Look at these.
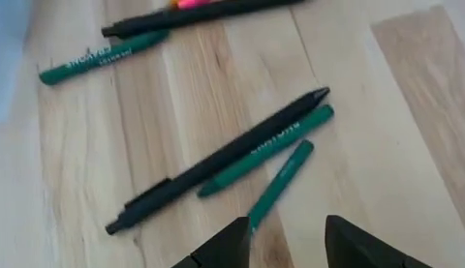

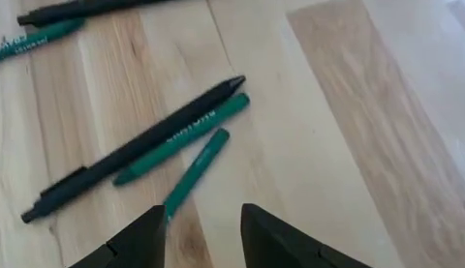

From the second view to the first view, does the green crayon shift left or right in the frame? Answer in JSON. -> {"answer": "right"}
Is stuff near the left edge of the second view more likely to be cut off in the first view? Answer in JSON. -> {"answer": "no"}
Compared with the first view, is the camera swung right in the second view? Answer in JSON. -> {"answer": "yes"}
